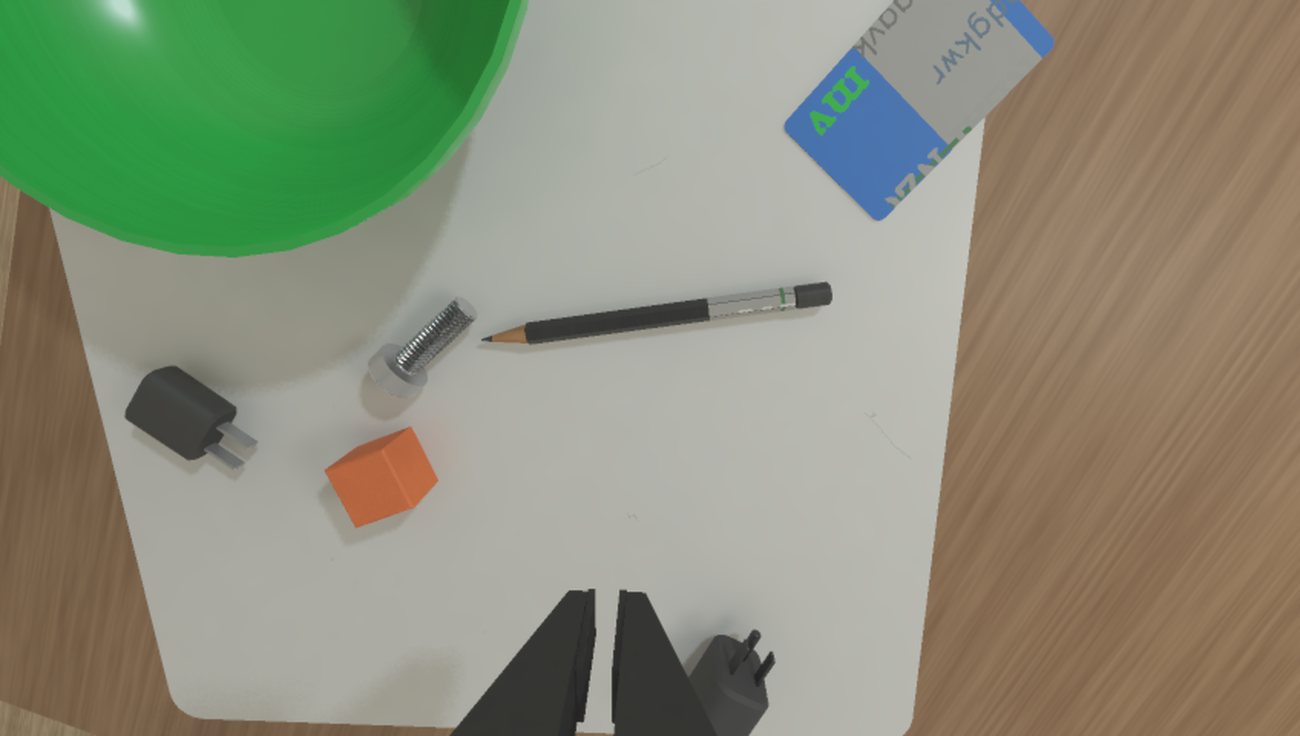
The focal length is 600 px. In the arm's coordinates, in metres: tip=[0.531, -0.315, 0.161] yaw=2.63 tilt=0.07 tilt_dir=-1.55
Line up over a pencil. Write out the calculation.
Pencil: pixel (669, 315)
Going straight down, the gripper lands at: (642, 425)
Gap right in the picture ≈ 0.011 m
Gap up in the picture ≈ 0.051 m
Picture right, in the arm's axes = (cos(yaw), sin(yaw)) = (cos(2.63), sin(2.63)) = (-0.872, 0.490)
Picture up, in the arm's axes = (-sin(yaw), cos(yaw)) = (-0.490, -0.872)
Move = gap right × picture right + gap up × picture up = 0.011 × (-0.872, 0.490) + 0.051 × (-0.490, -0.872) = (-0.035, -0.039) m
Goal = tip + move = (0.531, -0.315) + (-0.035, -0.039) = (0.496, -0.354) m
Distance to move = √((-0.035)² + (-0.039)²) = 0.052 m
Lined up already (within 0.02 m)? 0.052 ≥ 0.02, so no
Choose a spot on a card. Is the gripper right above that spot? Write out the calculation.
Card: pixel (914, 92)
Going straight down, the gripper lands at: (642, 425)
Gap right in the picture ≈ 0.100 m
Gap up in the picture ≈ 0.135 m
Picture right, in the arm's axes = (cos(yaw), sin(yaw)) = (cos(2.63), sin(2.63)) = (-0.872, 0.490)
Picture up, in the arm's axes = (-sin(yaw), cos(yaw)) = (-0.490, -0.872)
Move = gap right × picture right + gap up × picture up = 0.100 × (-0.872, 0.490) + 0.135 × (-0.490, -0.872) = (-0.153, -0.069) m
Goal = tip + move = (0.531, -0.315) + (-0.153, -0.069) = (0.378, -0.384) m
Distance to move = √((-0.153)² + (-0.069)²) = 0.168 m
Lined up (within 0.02 m)? 0.168 ≥ 0.02, so no
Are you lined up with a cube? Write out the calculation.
Cube: pixel (382, 477)
Going straight down, the gripper lands at: (642, 425)
Gap right in the picture ≈ -0.104 m
Gap up in the picture ≈ -0.016 m
Picture right, in the arm's axes = (cos(yaw), sin(yaw)) = (cos(2.63), sin(2.63)) = (-0.872, 0.490)
Picture up, in the arm's axes = (-sin(yaw), cos(yaw)) = (-0.490, -0.872)
Move = gap right × picture right + gap up × picture up = -0.104 × (-0.872, 0.490) + (-0.016) × (-0.490, -0.872) = (0.099, -0.037) m
Goal = tip + move = (0.531, -0.315) + (0.099, -0.037) = (0.630, -0.352) m
Distance to move = √(0.099² + (-0.037)²) = 0.106 m
Lined up (within 0.02 m)? 0.106 ≥ 0.02, so no
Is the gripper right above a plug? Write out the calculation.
Plug: pixel (733, 684)
Going straight down, the gripper lands at: (642, 425)
Gap right in the picture ≈ 0.042 m
Gap up in the picture ≈ -0.104 m
Picture right, in the arm's axes = (cos(yaw), sin(yaw)) = (cos(2.63), sin(2.63)) = (-0.872, 0.490)
Picture up, in the arm's axes = (-sin(yaw), cos(yaw)) = (-0.490, -0.872)
Move = gap right × picture right + gap up × picture up = 0.042 × (-0.872, 0.490) + (-0.104) × (-0.490, -0.872) = (0.014, 0.111) m
Goal = tip + move = (0.531, -0.315) + (0.014, 0.111) = (0.545, -0.204) m
Distance to move = √(0.014² + 0.111²) = 0.112 m
Lined up (within 0.02 m)? 0.112 ≥ 0.02, so no
